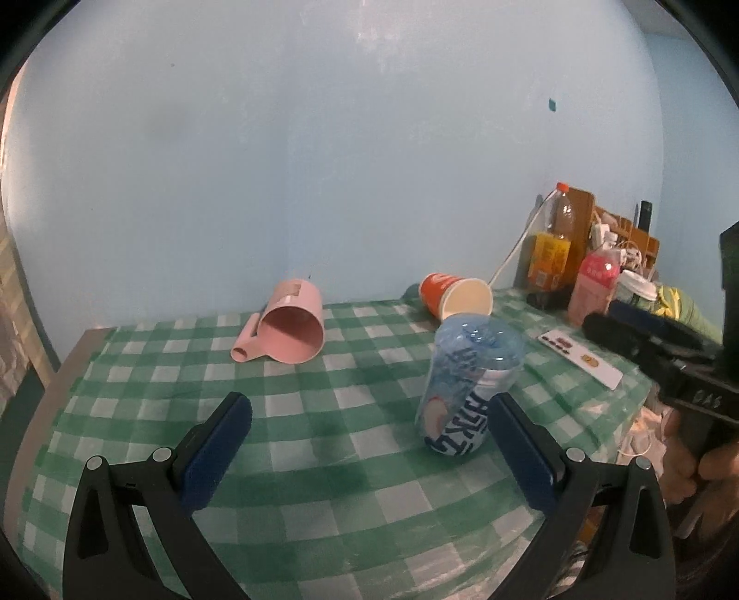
Who's farther from the camera here, the point at column 263, row 127 or the point at column 463, row 381?
Options: the point at column 263, row 127 | the point at column 463, row 381
Answer: the point at column 263, row 127
From where this photo was taken, how far away is the point at column 284, row 495?
Options: 16.9 centimeters | 8.0 centimeters | 3.8 centimeters
Answer: 16.9 centimeters
What depth does the camera see the point at column 185, row 207 at?
Options: 65.4 centimeters | 289.4 centimeters | 137.6 centimeters | 31.1 centimeters
Answer: 31.1 centimeters
How far does the point at column 291, row 112 lie from the point of view of this shot?
Options: 53.5 centimeters | 30.6 centimeters
Answer: 30.6 centimeters
quick q: the point at column 287, row 123 under 16 centimeters from the cam?
Options: Yes | No
Answer: No
depth from camera for the point at column 231, row 350
Options: 55.3 centimeters | 18.6 centimeters | 10.8 centimeters | 32.0 centimeters
Answer: 32.0 centimeters
